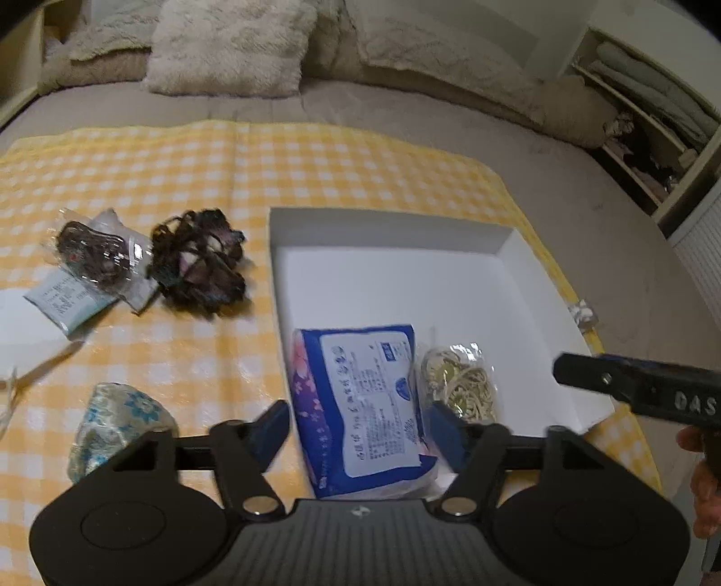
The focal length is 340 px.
Give a pixel on the soft blue-and-white plastic tissue pack, and its distance along the optical axis in centimetres.
=> x=367, y=406, 19.9 centimeters
what depth is the yellow-and-white checked cloth seen at x=189, y=180 at
=> 36.8 centimeters
is there a shallow white cardboard box here
True or false?
=> true
